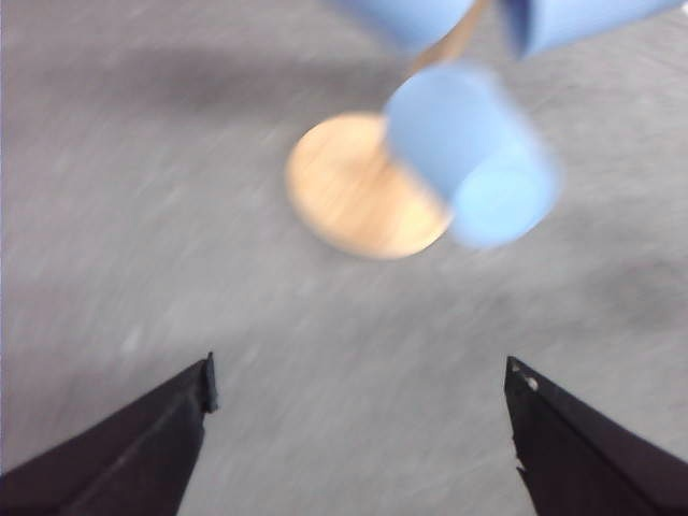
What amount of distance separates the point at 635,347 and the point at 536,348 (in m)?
0.101

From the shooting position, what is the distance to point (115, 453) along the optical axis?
8.4cm

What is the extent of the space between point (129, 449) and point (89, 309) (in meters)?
0.264

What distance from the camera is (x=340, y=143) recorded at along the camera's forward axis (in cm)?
43.1

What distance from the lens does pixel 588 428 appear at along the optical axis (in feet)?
0.303

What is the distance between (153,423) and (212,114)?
37.3cm

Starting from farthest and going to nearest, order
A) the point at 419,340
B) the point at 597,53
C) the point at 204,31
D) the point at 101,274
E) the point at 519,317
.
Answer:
the point at 597,53 → the point at 204,31 → the point at 519,317 → the point at 419,340 → the point at 101,274

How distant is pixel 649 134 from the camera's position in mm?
599

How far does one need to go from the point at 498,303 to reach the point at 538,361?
0.055 meters

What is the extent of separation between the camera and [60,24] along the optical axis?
0.426m

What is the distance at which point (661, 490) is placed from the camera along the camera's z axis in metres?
0.073

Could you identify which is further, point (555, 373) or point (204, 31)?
point (204, 31)

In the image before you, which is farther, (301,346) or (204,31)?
(204,31)

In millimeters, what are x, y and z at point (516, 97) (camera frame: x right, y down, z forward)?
(182, -184, 562)

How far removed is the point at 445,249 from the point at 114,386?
0.269 metres

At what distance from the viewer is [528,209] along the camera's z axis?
0.833 ft

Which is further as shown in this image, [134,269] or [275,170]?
[275,170]

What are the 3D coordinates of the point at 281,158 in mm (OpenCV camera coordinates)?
(-66, -85, 421)

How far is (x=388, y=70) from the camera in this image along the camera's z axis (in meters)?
0.520

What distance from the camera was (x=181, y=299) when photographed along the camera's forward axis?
335mm

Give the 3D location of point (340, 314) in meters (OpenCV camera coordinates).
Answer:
(-0.013, 0.043, 0.363)

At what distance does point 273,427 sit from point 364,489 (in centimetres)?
6.9

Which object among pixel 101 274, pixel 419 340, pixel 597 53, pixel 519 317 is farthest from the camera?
pixel 597 53
